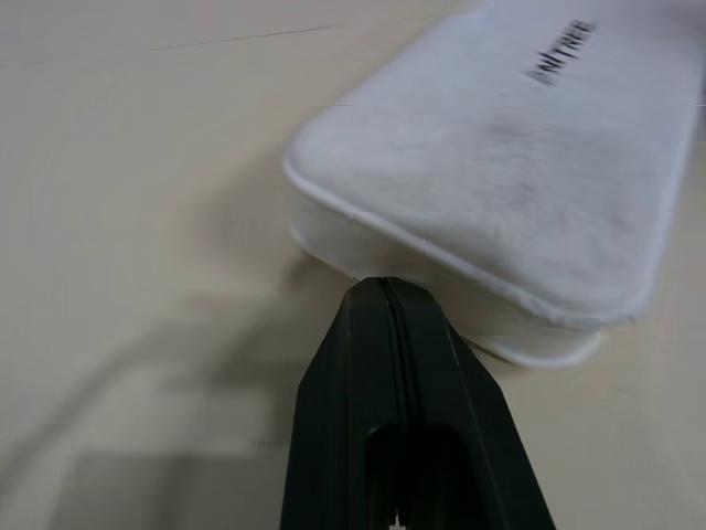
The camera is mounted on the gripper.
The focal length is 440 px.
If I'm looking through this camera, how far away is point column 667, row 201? 9.0 cm.
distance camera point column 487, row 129 10.1 cm.
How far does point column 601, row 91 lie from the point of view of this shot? 11.5 cm.
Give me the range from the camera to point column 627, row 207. 8.7 cm.
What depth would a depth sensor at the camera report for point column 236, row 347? 11.0 cm.
